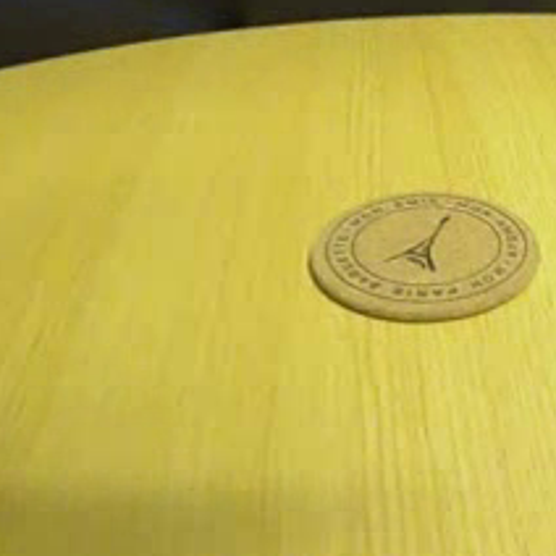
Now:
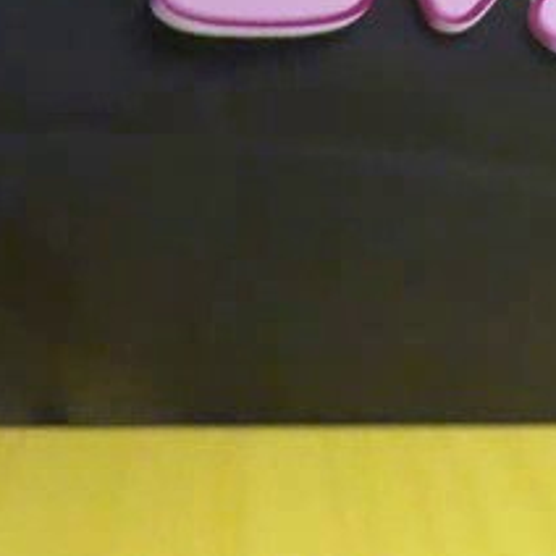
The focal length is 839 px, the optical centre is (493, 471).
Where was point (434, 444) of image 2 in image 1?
out of view
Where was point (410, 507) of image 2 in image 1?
out of view
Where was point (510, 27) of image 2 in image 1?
out of view
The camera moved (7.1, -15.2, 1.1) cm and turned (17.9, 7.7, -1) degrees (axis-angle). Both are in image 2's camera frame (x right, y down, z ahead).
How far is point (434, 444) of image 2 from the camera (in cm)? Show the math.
In image 1: out of view, so can't triangulate
Depth ≈ 60.5 cm
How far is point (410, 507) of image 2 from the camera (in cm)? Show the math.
In image 1: out of view, so can't triangulate
Depth ≈ 53.5 cm
